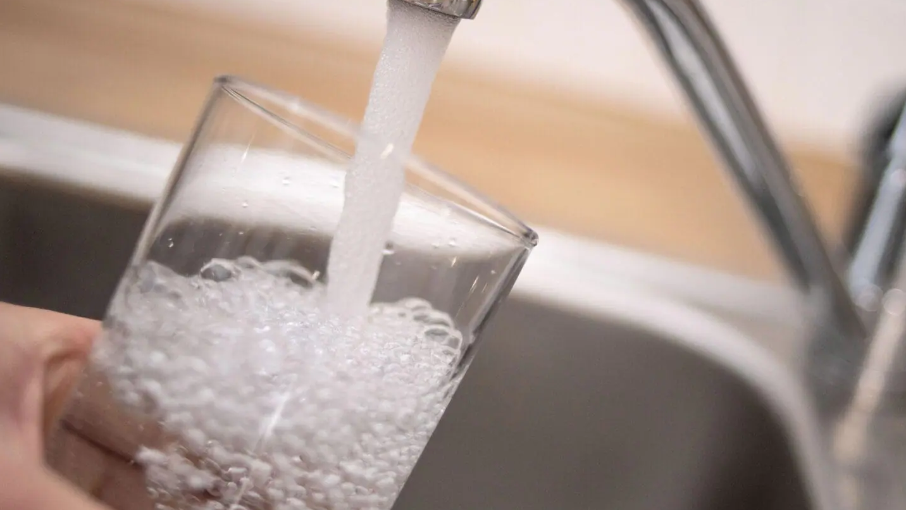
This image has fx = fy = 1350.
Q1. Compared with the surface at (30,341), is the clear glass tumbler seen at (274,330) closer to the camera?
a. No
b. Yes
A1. b

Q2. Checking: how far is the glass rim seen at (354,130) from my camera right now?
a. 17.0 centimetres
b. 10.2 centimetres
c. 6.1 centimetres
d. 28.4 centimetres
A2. d

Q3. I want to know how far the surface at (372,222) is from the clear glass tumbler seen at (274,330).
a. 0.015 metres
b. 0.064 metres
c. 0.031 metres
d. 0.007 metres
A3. c

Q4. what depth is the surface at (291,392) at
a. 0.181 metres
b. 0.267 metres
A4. b

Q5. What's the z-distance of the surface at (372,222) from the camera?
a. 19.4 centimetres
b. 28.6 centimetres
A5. b

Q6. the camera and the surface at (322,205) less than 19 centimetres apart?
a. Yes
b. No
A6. b

